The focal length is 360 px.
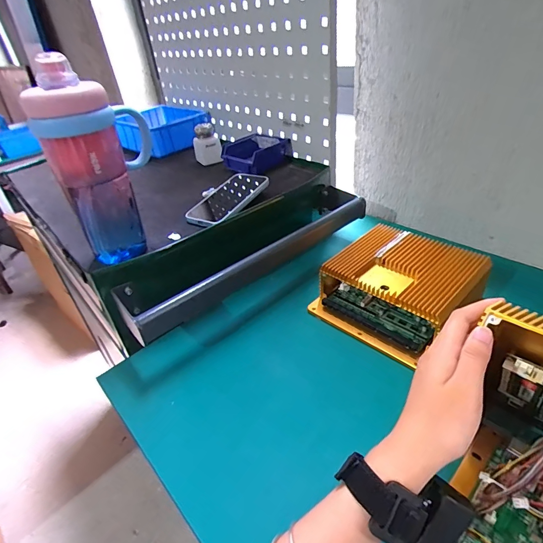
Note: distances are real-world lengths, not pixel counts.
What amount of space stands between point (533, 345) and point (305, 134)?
0.535 metres

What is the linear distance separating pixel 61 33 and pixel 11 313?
1290 mm

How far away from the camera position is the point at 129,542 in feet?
3.162

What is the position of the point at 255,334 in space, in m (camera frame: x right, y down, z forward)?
(-0.023, 0.093, 0.531)

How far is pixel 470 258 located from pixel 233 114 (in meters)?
0.604

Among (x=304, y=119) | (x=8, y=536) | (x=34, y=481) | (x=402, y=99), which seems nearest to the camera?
(x=402, y=99)

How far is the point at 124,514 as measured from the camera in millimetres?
1020

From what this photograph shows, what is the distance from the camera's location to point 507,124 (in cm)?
51.6

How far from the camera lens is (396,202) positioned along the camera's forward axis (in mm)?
714

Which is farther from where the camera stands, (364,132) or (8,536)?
(8,536)

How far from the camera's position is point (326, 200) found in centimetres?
69.3

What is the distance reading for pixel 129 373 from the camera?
0.486 metres

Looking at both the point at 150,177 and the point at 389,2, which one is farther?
the point at 150,177

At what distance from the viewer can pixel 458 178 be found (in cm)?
60.9

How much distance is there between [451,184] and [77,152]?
57.3cm

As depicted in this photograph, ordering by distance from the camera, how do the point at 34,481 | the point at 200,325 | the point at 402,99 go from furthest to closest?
the point at 34,481 > the point at 402,99 > the point at 200,325

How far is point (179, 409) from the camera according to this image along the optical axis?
1.513 ft

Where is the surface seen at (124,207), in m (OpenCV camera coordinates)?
(-0.187, -0.081, 0.459)

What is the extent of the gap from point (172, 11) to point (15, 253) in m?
1.853

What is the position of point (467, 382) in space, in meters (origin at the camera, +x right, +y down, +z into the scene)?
(0.138, 0.078, 0.253)

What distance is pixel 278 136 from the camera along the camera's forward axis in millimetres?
750

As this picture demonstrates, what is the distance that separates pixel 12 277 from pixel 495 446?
268.9 cm

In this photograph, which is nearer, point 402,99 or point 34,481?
point 402,99
